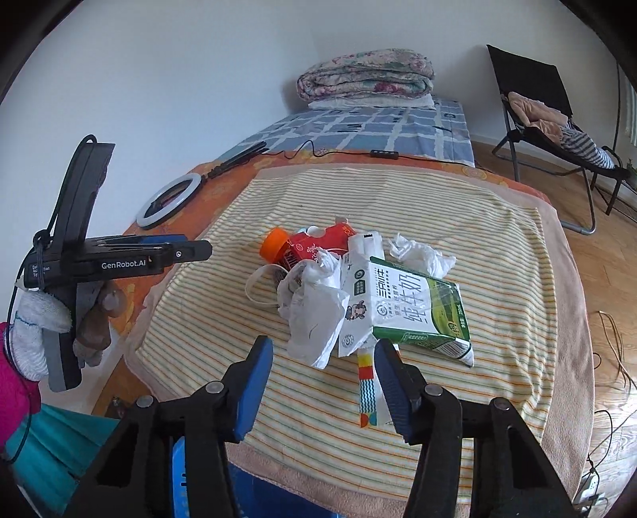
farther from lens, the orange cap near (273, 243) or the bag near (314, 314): The orange cap.
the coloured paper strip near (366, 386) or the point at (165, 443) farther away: The coloured paper strip near (366, 386).
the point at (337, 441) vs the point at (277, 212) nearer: The point at (337, 441).
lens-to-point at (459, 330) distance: 19.4 centimetres.
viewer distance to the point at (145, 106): 54.2 centimetres.
